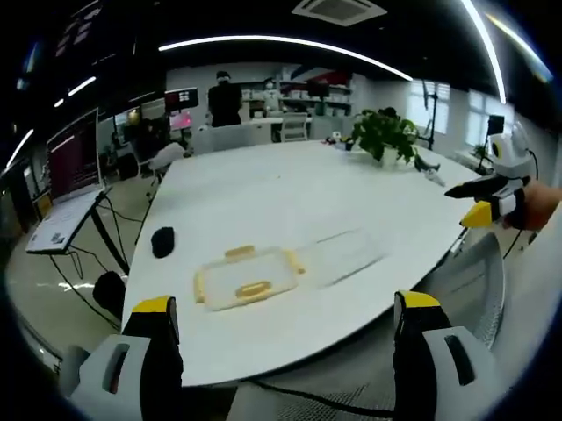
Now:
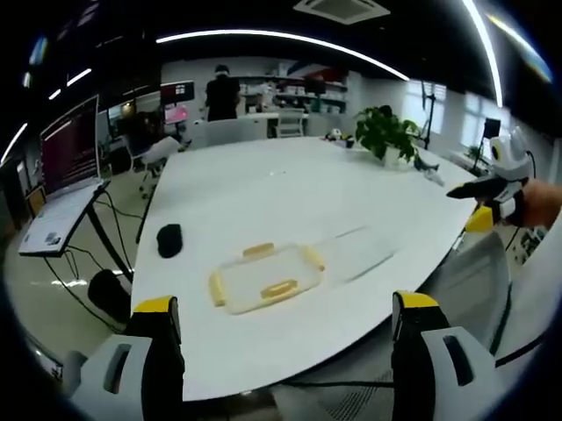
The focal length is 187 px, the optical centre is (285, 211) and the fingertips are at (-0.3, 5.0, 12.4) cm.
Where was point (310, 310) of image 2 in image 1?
[284, 312]
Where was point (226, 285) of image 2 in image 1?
[207, 284]
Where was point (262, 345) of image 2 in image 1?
[234, 341]
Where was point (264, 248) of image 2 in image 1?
[245, 251]
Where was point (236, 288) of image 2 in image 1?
[216, 288]
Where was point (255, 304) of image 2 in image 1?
[231, 303]
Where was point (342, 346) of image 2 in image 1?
[317, 348]
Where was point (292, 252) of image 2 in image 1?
[274, 255]
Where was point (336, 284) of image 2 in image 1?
[315, 287]
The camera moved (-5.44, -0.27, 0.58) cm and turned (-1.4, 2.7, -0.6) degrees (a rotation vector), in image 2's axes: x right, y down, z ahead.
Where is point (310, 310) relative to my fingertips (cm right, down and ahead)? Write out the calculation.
Match in image 1: (284, 312)
Lens distortion: too large to triangulate
Depth by eye ≈ 26.4 cm
Right of the camera ≈ 3.9 cm
Down from the camera ≈ 15.9 cm
From the fingertips = (right, down, depth) - fingertips = (3.9, 15.9, 26.4) - (-0.3, 5.0, 12.4) = (4.2, 10.9, 14.0) cm
Between the fingers? no
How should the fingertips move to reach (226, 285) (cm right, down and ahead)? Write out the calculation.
Match in image 1: (207, 284)
Lens distortion: too large to triangulate
Depth by eye ≈ 29.6 cm
Right of the camera ≈ -10.4 cm
Down from the camera ≈ 12.9 cm
From the fingertips = (right, down, depth) - fingertips = (-10.4, 12.9, 29.6) - (-0.3, 5.0, 12.4) = (-10.1, 7.9, 17.2) cm
Between the fingers? no
